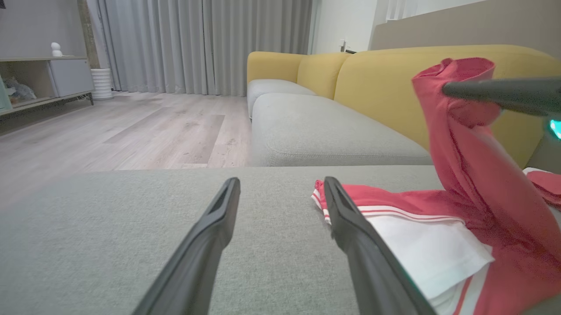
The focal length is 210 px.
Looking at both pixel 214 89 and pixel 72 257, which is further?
pixel 214 89

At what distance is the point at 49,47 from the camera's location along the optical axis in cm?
201.9

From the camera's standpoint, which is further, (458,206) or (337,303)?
(458,206)

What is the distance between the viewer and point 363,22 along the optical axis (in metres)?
1.74

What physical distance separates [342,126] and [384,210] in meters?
0.53

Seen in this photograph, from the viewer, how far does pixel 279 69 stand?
260.2cm

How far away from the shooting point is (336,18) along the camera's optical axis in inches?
88.74

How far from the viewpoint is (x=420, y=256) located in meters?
0.20

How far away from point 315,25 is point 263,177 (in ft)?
11.00

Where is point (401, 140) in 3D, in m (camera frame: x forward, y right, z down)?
(0.705, 0.403, -0.088)

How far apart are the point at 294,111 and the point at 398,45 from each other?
101.8cm

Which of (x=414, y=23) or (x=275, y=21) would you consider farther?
(x=275, y=21)

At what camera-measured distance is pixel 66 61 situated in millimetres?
1873

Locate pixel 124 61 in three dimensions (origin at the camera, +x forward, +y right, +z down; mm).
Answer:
(3068, -2300, -1552)

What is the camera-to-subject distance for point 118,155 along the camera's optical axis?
1.22m

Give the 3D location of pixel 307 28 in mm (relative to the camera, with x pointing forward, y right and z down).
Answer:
(3211, 419, -2111)

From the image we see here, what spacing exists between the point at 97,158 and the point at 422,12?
2323 mm

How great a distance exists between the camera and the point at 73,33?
231.1cm

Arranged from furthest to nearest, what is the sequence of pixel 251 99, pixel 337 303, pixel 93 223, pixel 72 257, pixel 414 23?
pixel 251 99
pixel 414 23
pixel 93 223
pixel 72 257
pixel 337 303

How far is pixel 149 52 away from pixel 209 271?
12.938ft

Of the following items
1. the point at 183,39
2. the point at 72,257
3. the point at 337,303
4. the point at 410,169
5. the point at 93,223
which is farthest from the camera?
the point at 183,39

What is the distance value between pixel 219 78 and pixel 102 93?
1.54 m

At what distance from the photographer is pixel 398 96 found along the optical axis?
0.92m
